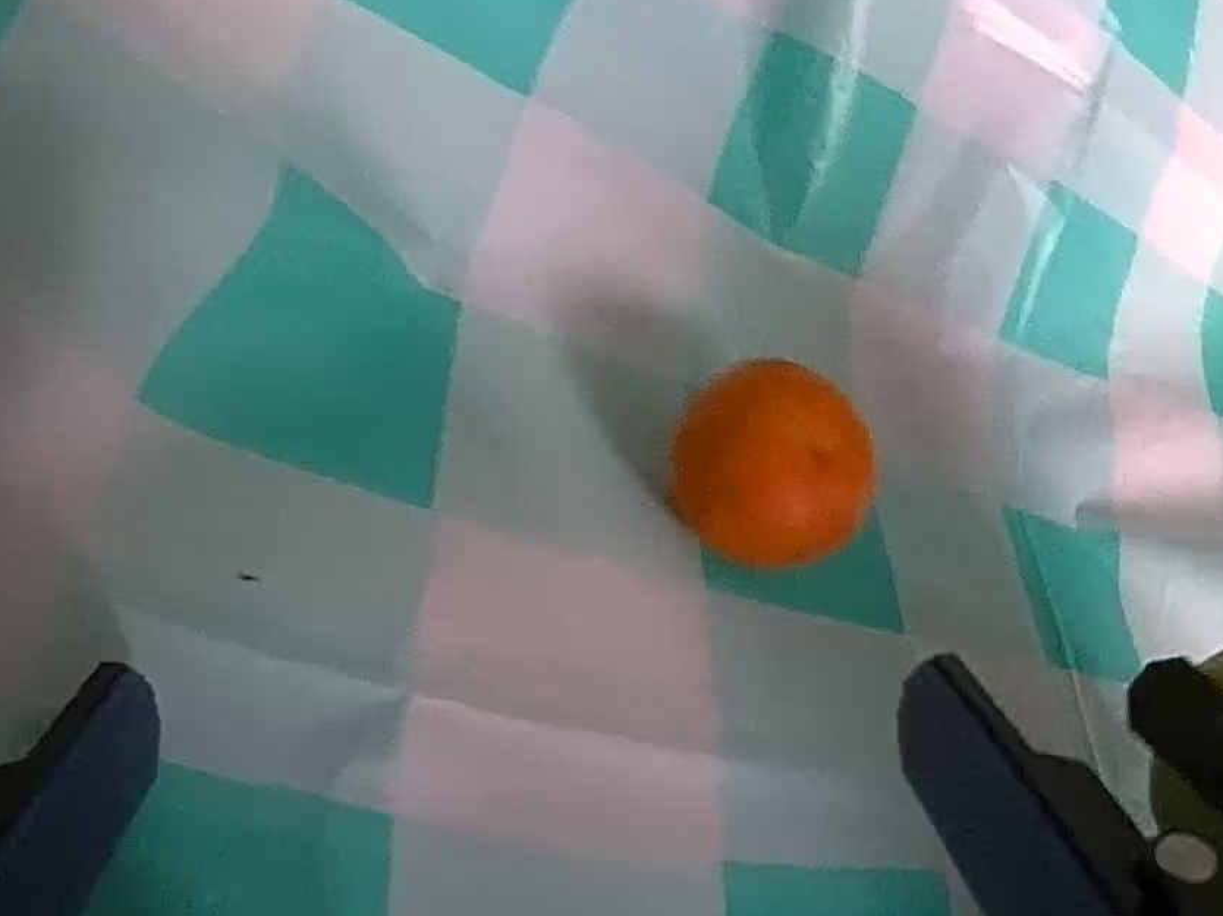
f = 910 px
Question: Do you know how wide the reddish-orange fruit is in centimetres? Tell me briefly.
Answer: The reddish-orange fruit has a width of 4.2 centimetres.

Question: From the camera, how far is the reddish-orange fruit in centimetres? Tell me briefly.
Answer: Along the camera's viewing axis, the reddish-orange fruit is 16.8 centimetres out.

